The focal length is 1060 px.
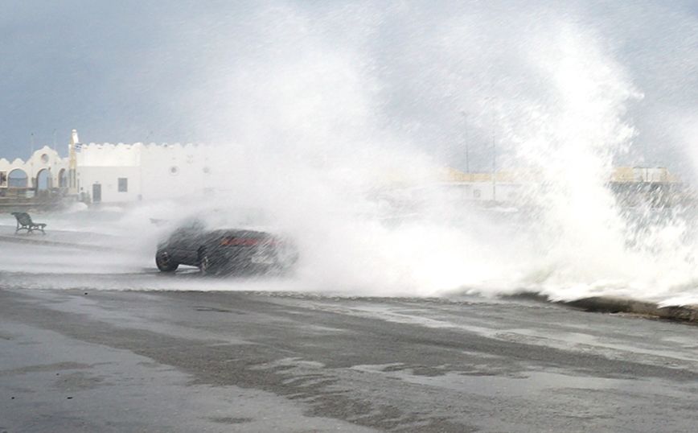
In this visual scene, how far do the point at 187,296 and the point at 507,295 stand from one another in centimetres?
530

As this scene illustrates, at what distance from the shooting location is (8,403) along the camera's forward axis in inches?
302

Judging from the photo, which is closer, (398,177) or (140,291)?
(140,291)

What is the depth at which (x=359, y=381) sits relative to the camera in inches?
340

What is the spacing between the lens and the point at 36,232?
161 ft

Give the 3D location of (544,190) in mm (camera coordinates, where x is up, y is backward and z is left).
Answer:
(537, -21859, -4020)

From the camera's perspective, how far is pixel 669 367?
9625 mm

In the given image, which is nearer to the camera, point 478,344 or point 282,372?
point 282,372

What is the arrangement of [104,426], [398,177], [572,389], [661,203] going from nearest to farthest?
[104,426] < [572,389] < [398,177] < [661,203]

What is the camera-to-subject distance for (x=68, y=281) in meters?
20.0

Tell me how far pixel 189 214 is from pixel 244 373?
14465 millimetres

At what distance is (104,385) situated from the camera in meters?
8.42

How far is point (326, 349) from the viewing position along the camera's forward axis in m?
10.6

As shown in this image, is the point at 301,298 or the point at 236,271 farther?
the point at 236,271

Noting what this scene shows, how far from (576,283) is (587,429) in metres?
11.1

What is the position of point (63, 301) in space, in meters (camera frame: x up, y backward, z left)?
(-1.26, -15.81, 4.25)

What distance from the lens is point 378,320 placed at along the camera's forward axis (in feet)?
44.7

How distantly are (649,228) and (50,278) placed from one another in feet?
79.9

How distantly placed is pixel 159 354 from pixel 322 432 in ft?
12.6

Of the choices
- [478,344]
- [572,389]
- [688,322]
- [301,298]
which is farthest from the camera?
[301,298]

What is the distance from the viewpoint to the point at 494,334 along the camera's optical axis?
12141mm

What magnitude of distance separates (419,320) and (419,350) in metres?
3.06

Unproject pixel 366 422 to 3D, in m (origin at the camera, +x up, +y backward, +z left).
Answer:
(-1.35, -6.99, -0.11)
